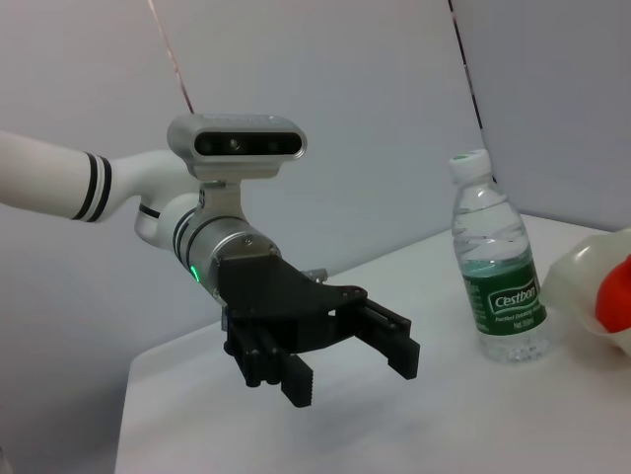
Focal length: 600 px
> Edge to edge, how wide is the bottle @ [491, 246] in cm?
5.5
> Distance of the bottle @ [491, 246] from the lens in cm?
46.9
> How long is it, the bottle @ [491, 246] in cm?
18.0
